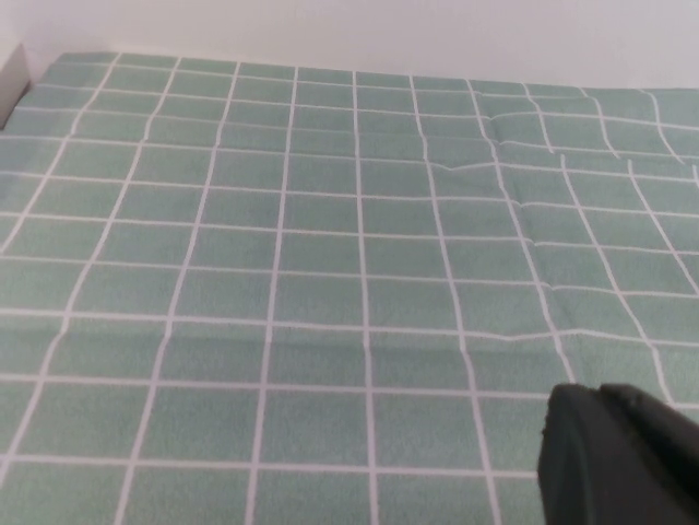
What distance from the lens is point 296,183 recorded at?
0.461 metres

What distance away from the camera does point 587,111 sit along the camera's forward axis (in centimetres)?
58.7

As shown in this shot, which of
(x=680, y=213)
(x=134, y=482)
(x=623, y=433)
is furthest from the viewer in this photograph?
(x=680, y=213)

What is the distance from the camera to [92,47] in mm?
606

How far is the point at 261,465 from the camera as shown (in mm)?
278

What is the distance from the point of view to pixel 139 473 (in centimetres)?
27.4

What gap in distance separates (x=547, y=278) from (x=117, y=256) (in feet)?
0.826

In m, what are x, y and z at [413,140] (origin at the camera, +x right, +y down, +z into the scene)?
(0.056, -0.104, 0.524)

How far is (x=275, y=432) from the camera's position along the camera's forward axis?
29.2 centimetres

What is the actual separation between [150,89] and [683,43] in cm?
47.5

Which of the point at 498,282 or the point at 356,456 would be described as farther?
the point at 498,282

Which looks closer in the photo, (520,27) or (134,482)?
(134,482)

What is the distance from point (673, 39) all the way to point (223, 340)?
0.510 m

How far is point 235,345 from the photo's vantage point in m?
0.333

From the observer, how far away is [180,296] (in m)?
0.361

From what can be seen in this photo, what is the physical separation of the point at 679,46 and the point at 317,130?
34.9cm

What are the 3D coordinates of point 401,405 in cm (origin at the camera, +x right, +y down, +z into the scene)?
(2.7, 6.2, 30.8)

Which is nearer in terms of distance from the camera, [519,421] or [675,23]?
[519,421]

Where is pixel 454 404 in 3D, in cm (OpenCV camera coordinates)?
(5.2, 6.2, 31.0)

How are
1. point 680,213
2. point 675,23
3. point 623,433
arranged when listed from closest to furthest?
point 623,433, point 680,213, point 675,23

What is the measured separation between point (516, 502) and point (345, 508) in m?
0.069

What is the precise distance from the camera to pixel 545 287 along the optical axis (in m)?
0.385

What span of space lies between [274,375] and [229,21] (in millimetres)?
393
